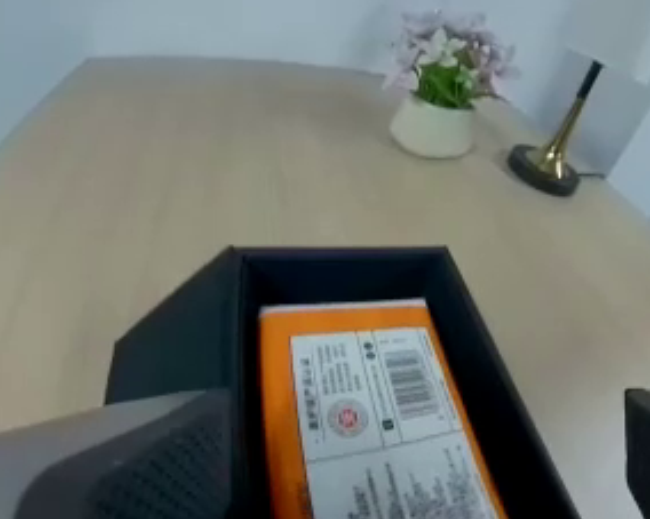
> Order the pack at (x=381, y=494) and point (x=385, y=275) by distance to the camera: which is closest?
The pack at (x=381, y=494)
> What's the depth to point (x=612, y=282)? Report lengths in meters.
0.320 m
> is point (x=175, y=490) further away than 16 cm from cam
No
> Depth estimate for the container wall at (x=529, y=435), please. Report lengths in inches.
4.6 in
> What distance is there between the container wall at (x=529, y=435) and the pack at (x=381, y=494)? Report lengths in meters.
0.065 m
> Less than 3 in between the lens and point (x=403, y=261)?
No
